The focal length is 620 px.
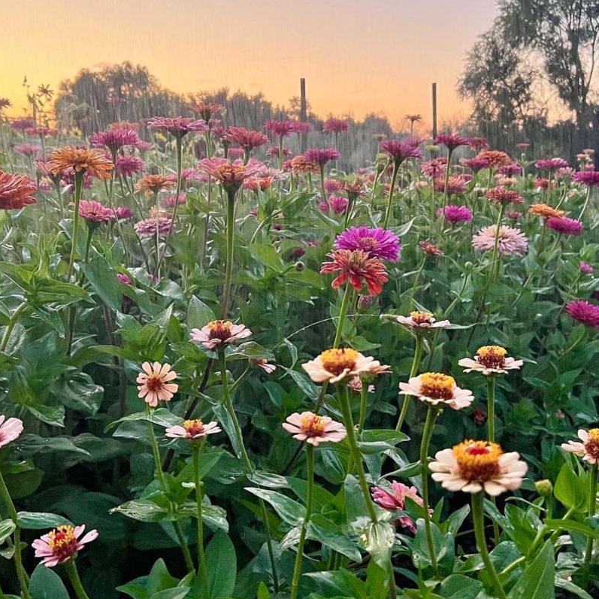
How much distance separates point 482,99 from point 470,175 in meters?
2.70

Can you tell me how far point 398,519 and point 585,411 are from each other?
61 centimetres

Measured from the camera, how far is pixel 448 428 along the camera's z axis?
118 cm

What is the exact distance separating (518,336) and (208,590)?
3.04 ft

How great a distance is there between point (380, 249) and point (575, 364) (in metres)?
0.72

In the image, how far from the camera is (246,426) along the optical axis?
3.35 feet

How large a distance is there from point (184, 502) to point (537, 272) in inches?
42.6

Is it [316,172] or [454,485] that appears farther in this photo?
[316,172]

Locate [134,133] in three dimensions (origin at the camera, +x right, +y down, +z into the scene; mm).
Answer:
(-373, -375, 1403)

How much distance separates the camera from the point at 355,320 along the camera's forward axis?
87 centimetres

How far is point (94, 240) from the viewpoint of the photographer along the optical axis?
1083 millimetres

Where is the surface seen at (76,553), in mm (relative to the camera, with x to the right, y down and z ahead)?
(-181, 206, 509)

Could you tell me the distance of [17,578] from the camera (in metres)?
0.77

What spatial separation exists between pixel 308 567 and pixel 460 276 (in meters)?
0.90

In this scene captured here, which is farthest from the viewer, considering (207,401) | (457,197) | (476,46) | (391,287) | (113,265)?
(476,46)

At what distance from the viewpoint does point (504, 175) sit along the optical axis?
228 centimetres

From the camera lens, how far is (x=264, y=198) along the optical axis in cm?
126

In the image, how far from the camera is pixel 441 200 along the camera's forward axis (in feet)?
6.78

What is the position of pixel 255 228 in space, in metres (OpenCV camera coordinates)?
(-0.09, -0.15, 1.27)

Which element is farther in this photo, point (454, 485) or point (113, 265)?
point (113, 265)

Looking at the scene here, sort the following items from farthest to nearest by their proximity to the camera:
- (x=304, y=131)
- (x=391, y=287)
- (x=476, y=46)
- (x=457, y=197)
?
(x=476, y=46) > (x=457, y=197) > (x=304, y=131) > (x=391, y=287)

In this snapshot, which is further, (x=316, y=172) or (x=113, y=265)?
(x=316, y=172)

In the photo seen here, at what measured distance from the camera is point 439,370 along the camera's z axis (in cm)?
117
